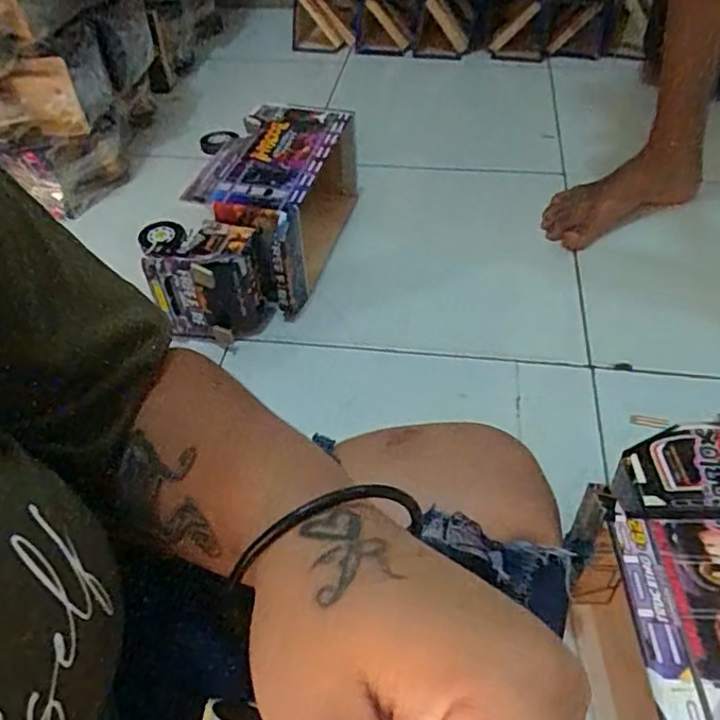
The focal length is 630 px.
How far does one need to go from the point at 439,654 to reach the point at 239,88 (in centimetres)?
140.8

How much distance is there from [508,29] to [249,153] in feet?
3.004

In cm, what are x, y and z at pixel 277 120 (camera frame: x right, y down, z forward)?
(-10.6, -30.7, 81.2)

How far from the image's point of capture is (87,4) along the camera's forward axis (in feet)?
2.880

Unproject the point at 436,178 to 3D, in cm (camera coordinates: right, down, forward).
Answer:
(12.0, -28.2, 98.6)

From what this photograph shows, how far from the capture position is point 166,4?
115.1 cm

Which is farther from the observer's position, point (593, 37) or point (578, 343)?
point (593, 37)

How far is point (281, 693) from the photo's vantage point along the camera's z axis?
13.9cm

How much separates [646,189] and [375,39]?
0.695 m

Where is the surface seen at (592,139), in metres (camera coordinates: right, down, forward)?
(0.378, -0.359, 1.030)

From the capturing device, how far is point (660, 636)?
1.191ft

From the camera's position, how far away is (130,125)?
0.997 m

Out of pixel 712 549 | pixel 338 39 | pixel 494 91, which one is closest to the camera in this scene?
pixel 712 549

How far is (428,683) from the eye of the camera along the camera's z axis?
0.125 meters

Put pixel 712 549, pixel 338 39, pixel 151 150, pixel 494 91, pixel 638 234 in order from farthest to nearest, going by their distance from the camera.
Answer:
pixel 338 39 > pixel 494 91 > pixel 151 150 > pixel 638 234 > pixel 712 549

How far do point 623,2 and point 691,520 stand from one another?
1050mm

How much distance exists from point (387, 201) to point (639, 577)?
2.529ft

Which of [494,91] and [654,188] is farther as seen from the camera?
[494,91]

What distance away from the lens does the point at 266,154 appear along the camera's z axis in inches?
29.79

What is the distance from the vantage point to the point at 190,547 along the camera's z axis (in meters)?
0.239

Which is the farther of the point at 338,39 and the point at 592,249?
the point at 338,39

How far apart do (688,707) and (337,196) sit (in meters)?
0.656

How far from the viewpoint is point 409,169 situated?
3.283 feet
